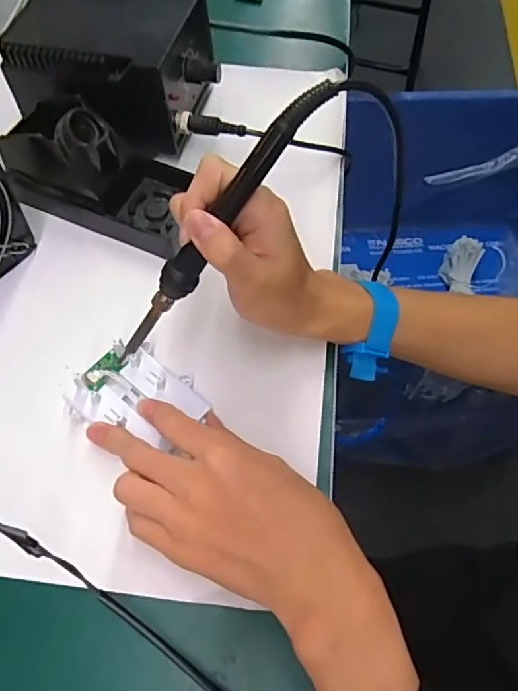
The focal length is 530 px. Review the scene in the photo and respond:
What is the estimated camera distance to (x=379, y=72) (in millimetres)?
1331

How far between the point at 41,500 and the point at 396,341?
0.255 metres

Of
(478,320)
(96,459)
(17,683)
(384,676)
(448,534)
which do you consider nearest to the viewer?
(384,676)

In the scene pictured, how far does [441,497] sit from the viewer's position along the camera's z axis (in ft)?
2.678

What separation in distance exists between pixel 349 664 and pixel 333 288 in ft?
0.728

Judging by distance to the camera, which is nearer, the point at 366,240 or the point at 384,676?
the point at 384,676

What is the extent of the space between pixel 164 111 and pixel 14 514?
1.029ft

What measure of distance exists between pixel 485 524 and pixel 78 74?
780 mm

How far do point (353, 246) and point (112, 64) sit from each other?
0.645 meters

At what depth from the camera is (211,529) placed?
0.899 feet

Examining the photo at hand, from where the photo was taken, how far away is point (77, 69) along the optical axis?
0.405 m

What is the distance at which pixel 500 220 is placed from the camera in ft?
3.195

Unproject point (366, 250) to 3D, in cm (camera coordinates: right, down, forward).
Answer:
(19.8, -17.6, 97.6)

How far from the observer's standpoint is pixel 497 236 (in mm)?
1002

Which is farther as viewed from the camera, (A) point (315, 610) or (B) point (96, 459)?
(B) point (96, 459)

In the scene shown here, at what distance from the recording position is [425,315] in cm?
37.0

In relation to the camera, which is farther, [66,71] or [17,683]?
[66,71]

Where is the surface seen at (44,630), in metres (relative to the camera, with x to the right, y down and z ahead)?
(-0.119, 0.159, 0.294)

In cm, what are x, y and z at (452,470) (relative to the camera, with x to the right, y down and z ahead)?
(30.2, 19.4, 82.2)

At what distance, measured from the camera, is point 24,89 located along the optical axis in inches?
16.89

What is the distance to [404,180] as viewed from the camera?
2.905ft

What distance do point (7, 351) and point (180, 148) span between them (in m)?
0.221

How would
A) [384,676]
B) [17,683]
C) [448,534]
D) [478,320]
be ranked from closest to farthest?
[384,676] → [17,683] → [478,320] → [448,534]
